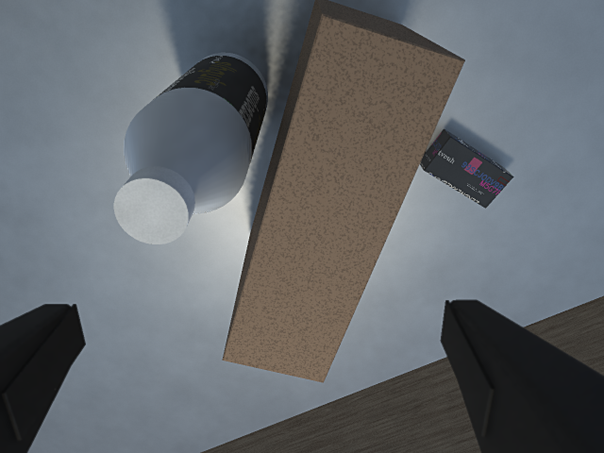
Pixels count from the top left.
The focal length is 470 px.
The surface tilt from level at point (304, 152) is 0 degrees.
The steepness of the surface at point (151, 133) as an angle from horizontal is 65 degrees.
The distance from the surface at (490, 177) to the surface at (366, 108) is 21 centimeters.
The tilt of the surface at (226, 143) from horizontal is 65 degrees.
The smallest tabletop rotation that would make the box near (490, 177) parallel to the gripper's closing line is 32 degrees.
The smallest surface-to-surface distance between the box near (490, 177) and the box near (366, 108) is 5 centimeters.
